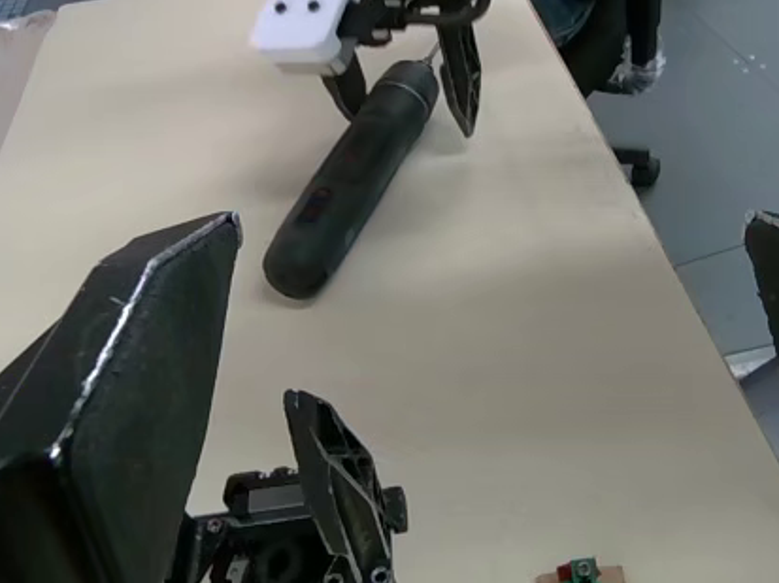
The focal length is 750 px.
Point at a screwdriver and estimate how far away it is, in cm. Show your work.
Location: (308, 249)
Edge pixels: (330, 155), (384, 189)
Size in pixels = sqrt((384 - 330)**2 + (189 - 155)**2) = 64 px
Physical size ~ 3.4 cm
Distance from the camera = focal length * physical size / size in pixels = 750 * 3.4 / 64 = 39.8 cm
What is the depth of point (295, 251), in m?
0.36
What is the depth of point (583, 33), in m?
0.86
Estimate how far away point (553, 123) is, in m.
0.44
